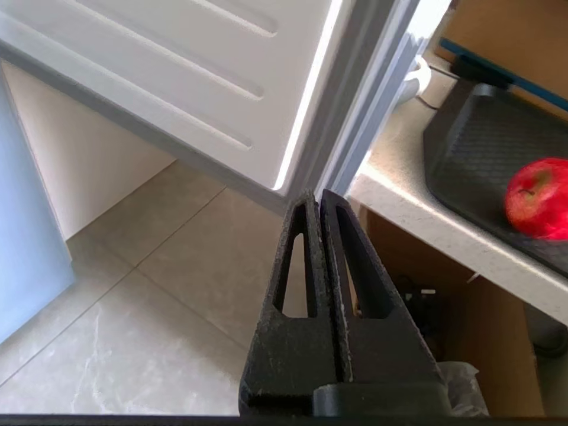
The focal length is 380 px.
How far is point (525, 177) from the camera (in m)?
0.36
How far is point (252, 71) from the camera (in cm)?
28.2
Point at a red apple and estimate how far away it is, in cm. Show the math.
Pixel: (557, 197)
Opposite edges: (557, 158), (557, 240)
Size in the image = 240 − 158 = 82 px
Physical size ≈ 7.6 cm
Depth = focal length × physical size / size in the image = 380 × 7.6 / 82 = 35.2 cm
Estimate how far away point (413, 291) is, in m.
1.18
